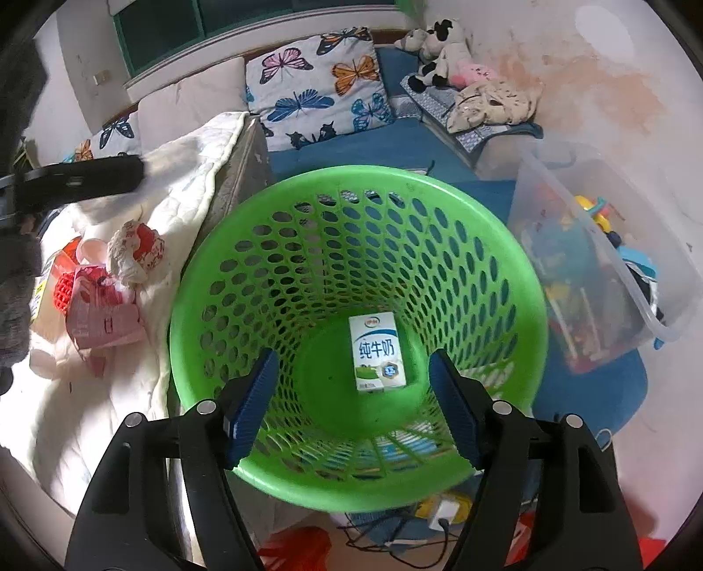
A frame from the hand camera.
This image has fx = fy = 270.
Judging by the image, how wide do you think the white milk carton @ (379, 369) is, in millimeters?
Around 62 mm, I'd say.
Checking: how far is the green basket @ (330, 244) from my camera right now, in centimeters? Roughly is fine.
Estimated at 30 cm.
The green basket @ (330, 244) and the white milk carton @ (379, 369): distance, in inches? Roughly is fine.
That's roughly 7 in.
